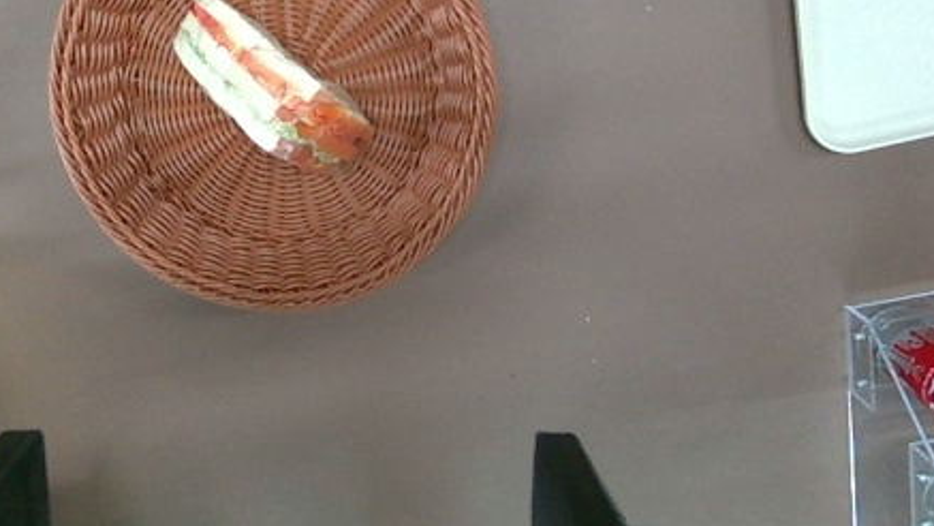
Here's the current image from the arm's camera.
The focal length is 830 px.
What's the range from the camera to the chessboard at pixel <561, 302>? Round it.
I can't answer that: there isn't a chessboard in the photo.
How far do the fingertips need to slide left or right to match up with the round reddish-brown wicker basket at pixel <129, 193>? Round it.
left: 6in
